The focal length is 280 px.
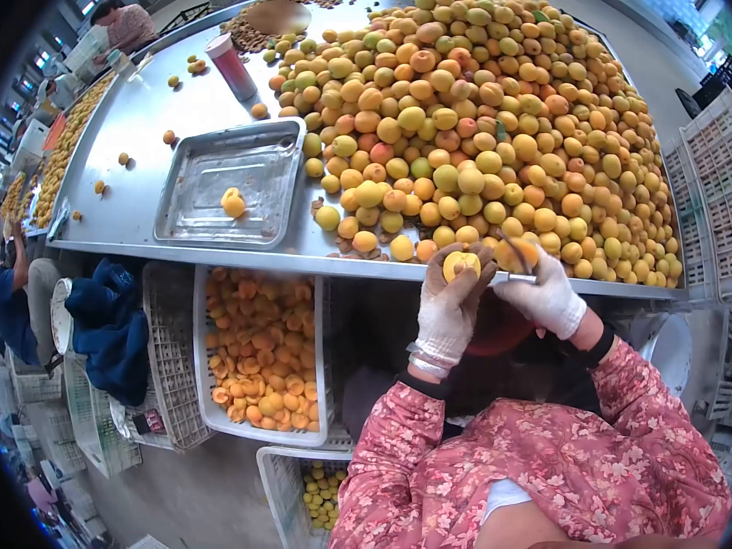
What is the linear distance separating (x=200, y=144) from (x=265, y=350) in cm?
51.7

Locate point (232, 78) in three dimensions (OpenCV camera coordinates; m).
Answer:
(-0.330, -0.459, 0.490)

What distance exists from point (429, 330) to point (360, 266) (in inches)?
5.99

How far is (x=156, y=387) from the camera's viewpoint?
1.693ft

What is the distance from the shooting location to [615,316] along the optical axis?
0.725 meters

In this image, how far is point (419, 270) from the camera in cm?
42.6

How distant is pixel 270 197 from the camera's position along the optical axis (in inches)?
19.64

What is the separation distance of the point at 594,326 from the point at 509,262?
0.445 feet

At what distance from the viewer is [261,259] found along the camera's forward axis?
449 mm

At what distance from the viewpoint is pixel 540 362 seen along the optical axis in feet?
2.332

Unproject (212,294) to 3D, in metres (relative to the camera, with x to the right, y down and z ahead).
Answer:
(-0.410, 0.051, 0.665)

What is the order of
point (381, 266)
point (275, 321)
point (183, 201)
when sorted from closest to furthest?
point (381, 266) → point (183, 201) → point (275, 321)

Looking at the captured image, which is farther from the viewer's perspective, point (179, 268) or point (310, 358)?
point (179, 268)

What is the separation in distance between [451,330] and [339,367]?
1.605ft

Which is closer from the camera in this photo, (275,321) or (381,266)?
(381,266)

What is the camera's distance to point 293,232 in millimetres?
518

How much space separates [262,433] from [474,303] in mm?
577

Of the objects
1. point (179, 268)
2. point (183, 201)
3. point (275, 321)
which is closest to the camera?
point (183, 201)

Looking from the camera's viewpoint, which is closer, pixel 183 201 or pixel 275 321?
pixel 183 201

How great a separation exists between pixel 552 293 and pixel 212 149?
692 millimetres

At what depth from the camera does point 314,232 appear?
1.687ft

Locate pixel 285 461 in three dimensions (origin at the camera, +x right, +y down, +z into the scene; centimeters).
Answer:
(-24.5, 53.3, 65.0)

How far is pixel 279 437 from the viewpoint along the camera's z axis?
0.554 m
